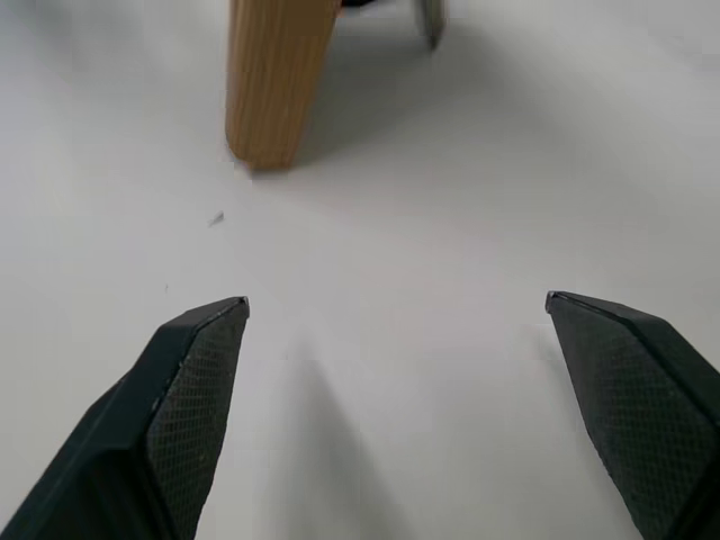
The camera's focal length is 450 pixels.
Question: Using depth, how far is the point at <673, 464> from the point at <557, 321>?
[1] 4.1 centimeters [2] 2.4 centimeters
Answer: 1

Question: Check which of the point at <691, 359> and the point at <227, 158> is farther from the camera.
[1] the point at <691, 359> [2] the point at <227, 158>
Answer: 2

Question: Estimate, in the real 3D scene, the distance from the point at <369, 468> to the point at <683, 521>.
[1] 12.2 centimeters [2] 7.5 centimeters [3] 19.8 centimeters
Answer: 2

